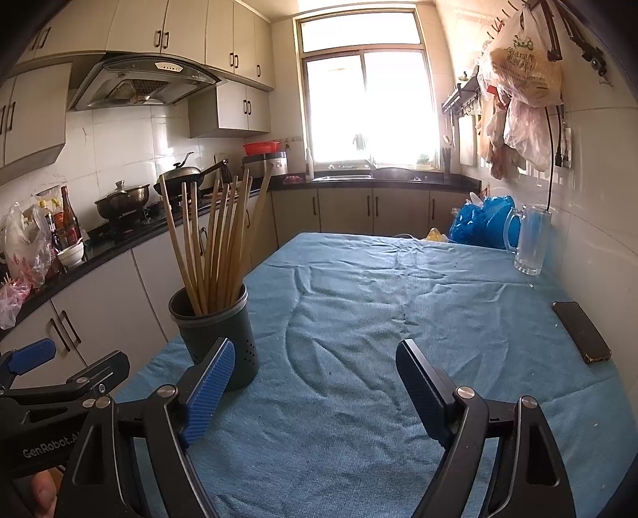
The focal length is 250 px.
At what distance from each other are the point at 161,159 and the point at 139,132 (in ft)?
0.902

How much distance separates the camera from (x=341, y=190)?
1529 millimetres

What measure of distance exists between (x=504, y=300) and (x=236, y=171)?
226.1 centimetres

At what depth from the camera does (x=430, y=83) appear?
1.388 m

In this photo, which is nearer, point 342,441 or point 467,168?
point 342,441

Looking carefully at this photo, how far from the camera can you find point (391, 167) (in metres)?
1.458

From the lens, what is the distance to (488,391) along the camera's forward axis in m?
0.195

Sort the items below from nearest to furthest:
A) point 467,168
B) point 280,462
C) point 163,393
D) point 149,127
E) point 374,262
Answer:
point 163,393, point 280,462, point 374,262, point 149,127, point 467,168

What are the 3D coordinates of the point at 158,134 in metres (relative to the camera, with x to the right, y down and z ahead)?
(-1.048, -0.951, 1.195)

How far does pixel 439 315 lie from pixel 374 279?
14.5 cm

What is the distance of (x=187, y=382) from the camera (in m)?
0.077

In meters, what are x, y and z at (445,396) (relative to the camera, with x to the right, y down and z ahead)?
(0.045, 0.042, 0.068)

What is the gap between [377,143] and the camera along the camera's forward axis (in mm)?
1836

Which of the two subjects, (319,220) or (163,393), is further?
(319,220)

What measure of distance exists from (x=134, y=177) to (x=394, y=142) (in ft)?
6.483

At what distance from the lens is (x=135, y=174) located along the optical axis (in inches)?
43.94

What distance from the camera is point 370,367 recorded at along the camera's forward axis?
25.8 centimetres

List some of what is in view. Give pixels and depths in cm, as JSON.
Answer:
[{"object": "blue-clothed table", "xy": [378, 298], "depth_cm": 38.3}]
